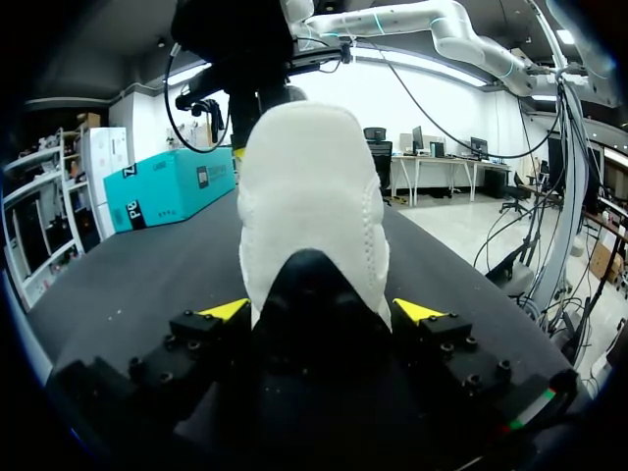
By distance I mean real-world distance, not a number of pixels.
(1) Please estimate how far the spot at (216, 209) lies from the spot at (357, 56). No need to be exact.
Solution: About 11 ft
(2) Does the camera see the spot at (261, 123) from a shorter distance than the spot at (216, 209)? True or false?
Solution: True
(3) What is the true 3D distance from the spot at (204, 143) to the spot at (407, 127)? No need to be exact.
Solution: About 11 ft
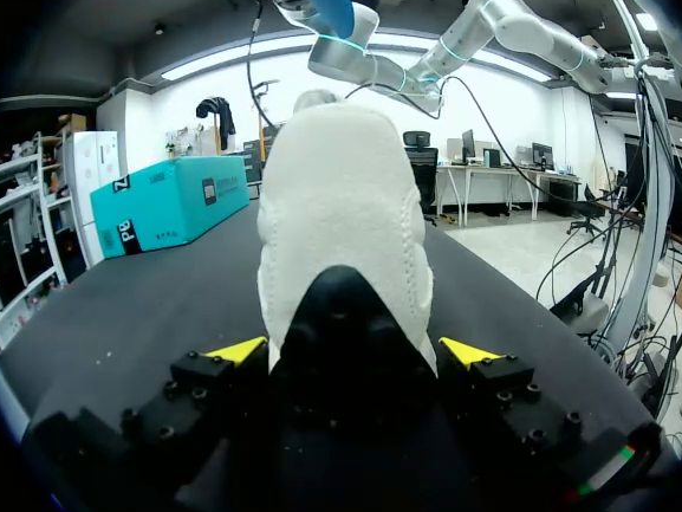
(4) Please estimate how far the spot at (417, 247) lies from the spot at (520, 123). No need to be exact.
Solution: About 15 ft
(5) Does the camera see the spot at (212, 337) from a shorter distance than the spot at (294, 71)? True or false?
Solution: True
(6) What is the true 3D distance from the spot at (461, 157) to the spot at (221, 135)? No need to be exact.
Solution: About 10 ft
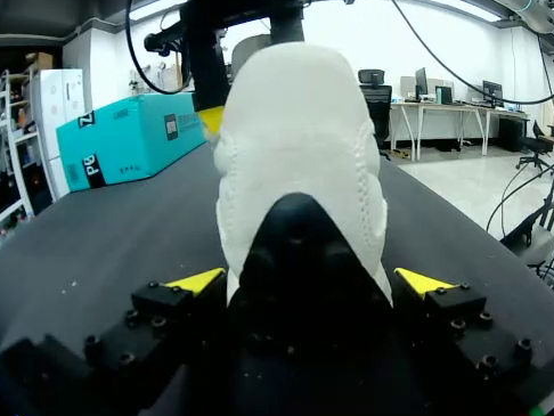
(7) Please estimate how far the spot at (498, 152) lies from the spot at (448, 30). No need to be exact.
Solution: About 7 ft
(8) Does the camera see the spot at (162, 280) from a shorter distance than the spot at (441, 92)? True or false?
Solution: True
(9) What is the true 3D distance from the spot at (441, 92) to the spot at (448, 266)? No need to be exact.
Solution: About 11 ft
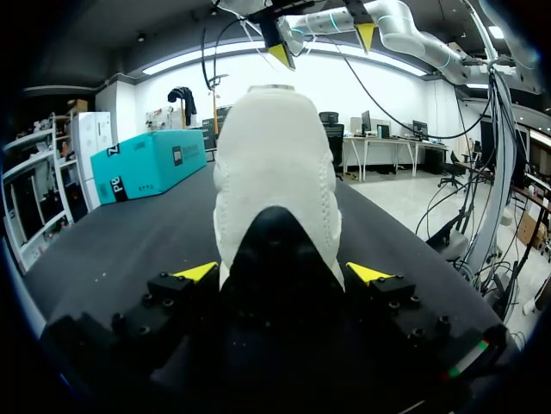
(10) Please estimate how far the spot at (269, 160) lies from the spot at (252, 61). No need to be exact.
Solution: About 11 ft
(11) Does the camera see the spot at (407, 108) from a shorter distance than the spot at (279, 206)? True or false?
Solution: False
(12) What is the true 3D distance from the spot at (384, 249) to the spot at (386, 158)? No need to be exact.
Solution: About 13 ft
